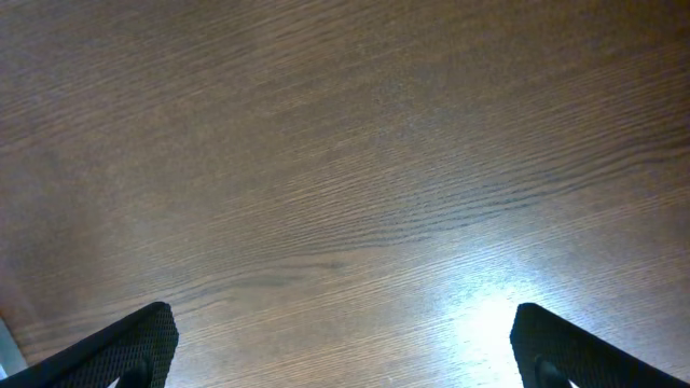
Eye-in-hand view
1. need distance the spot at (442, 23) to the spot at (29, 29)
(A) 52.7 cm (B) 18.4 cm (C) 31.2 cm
(C) 31.2 cm
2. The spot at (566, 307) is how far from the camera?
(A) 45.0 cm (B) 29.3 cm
(B) 29.3 cm
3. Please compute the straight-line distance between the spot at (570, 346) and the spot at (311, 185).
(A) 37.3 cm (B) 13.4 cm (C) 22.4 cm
(C) 22.4 cm
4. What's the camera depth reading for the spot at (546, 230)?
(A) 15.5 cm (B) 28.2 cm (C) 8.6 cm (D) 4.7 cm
(B) 28.2 cm
